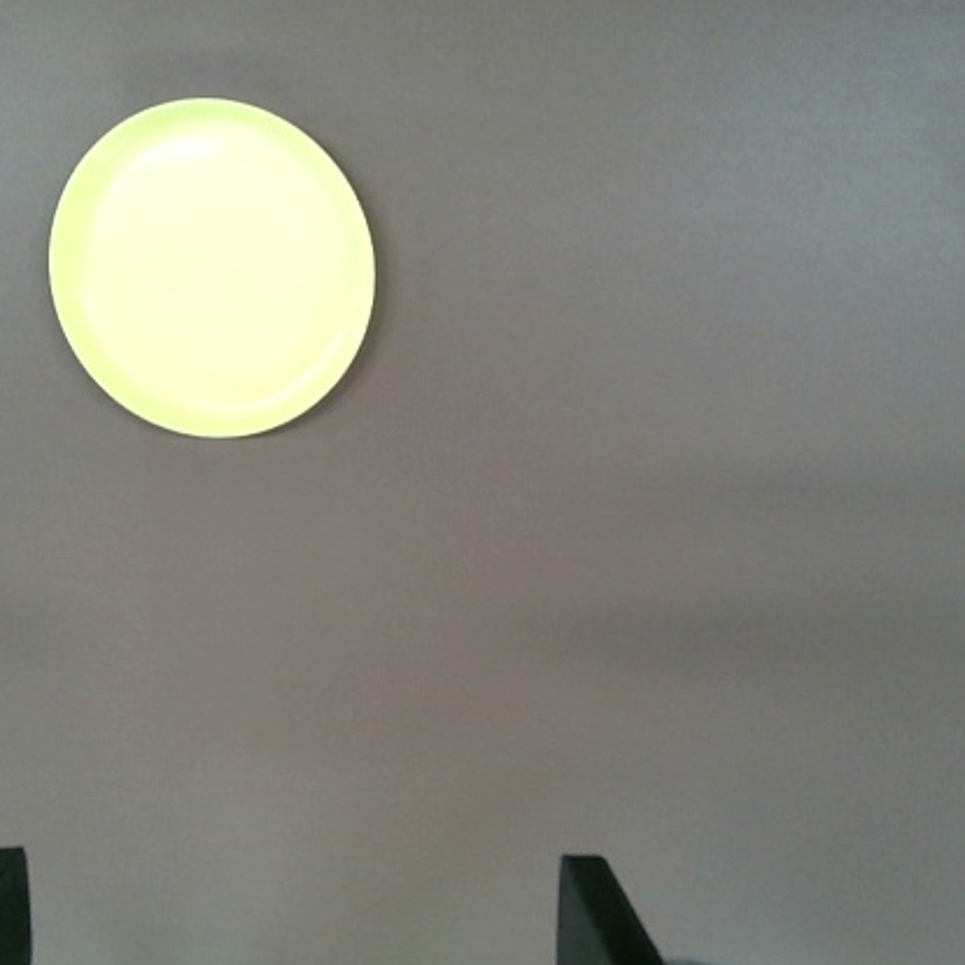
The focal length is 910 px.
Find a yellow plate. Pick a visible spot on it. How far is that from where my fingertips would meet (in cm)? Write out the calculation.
Where the fingertips would meet: at (303, 877), depth ≈ 16.4 cm
Yellow plate: at (213, 276), depth ≈ 52.7 cm
Ahead = object depth - fingertip depth = 52.7 - 16.4 = 36.3 cm
Right of the fingertips ≈ -7.6 cm
Down from the fingertips ≈ -21.9 cm
Total distance = sqrt(ahead^2 + right^2 + down^2) = sqrt(36.3^2 + (-7.6)^2 + (-21.9)^2) = 43.1 cm
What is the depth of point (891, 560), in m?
0.575
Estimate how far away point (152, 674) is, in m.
0.608
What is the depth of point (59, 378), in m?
0.549
